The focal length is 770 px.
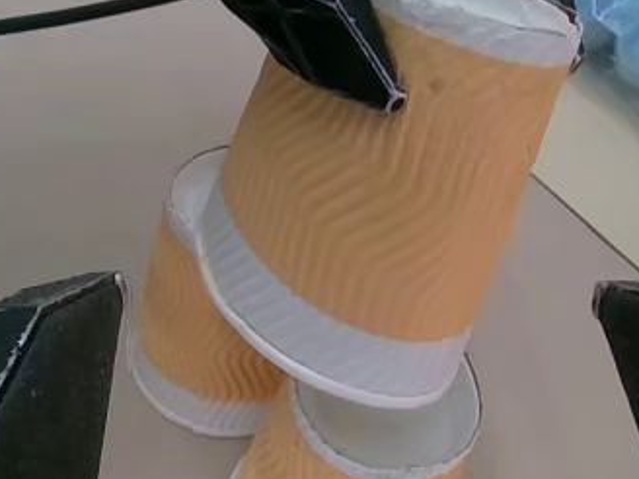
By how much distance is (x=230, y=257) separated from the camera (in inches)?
8.00

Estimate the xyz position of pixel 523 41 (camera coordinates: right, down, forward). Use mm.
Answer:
(41, -40, 156)

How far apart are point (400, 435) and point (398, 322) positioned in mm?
36

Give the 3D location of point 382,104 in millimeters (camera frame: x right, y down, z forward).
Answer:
(12, -27, 153)

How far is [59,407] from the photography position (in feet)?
0.24

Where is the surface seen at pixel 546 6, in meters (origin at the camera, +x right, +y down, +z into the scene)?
(0.050, -0.051, 0.171)

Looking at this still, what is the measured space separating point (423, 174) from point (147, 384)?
149 mm

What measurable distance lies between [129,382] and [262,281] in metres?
0.10

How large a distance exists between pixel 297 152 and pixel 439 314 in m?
0.05

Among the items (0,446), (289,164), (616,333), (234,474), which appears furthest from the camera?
(234,474)

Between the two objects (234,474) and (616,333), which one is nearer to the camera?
(616,333)

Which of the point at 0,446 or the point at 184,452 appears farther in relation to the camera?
the point at 184,452

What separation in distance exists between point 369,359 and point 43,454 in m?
0.13

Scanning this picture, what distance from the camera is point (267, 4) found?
0.508ft

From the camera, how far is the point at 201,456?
0.839 feet

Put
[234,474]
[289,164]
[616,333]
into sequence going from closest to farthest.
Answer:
1. [616,333]
2. [289,164]
3. [234,474]

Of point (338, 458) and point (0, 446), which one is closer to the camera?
point (0, 446)

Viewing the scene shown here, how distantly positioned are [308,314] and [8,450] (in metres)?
0.13

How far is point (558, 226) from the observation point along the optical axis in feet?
1.29

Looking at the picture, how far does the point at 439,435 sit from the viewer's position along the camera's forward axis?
211 mm

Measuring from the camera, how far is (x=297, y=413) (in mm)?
213

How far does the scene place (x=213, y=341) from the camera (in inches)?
10.02

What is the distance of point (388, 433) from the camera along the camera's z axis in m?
0.20
